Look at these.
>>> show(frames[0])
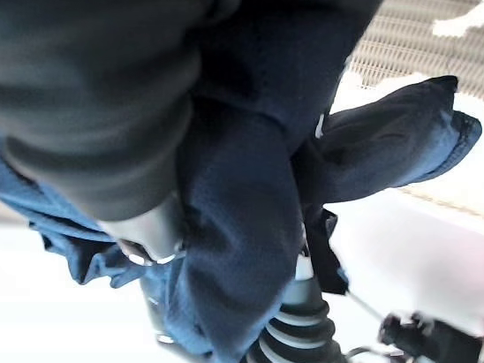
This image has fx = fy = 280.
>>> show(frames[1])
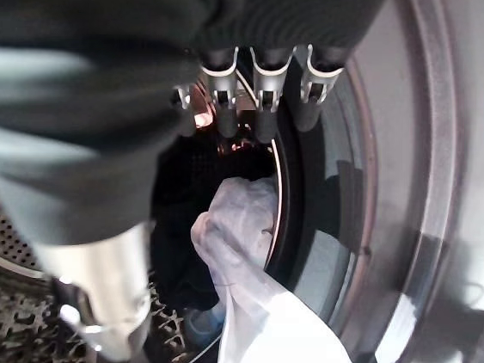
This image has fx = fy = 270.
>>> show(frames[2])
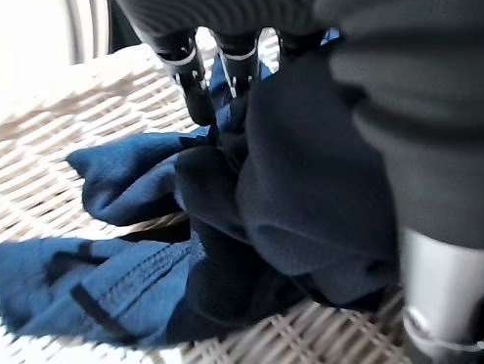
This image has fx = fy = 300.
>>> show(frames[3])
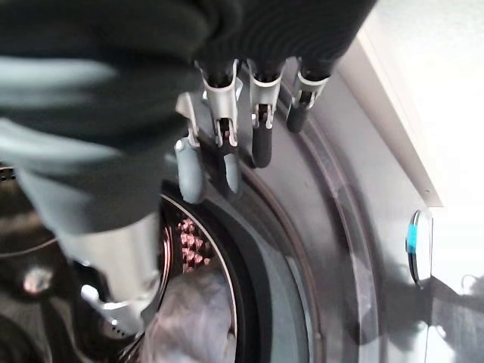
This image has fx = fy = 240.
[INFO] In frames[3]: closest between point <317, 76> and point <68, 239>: point <68, 239>
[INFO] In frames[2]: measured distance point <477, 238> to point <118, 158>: 0.160 meters
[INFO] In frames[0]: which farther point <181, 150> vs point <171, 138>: point <181, 150>
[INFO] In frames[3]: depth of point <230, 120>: 0.126 meters
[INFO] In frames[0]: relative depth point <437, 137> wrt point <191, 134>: 0.107 meters
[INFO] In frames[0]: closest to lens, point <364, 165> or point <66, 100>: point <66, 100>
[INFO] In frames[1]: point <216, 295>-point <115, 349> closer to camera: point <115, 349>
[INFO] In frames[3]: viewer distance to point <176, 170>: 0.159 meters
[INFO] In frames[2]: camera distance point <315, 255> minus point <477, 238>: 0.034 meters
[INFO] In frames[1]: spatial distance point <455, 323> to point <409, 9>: 0.266 meters
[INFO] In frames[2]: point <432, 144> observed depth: 0.054 meters
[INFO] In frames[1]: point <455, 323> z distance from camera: 0.249 meters
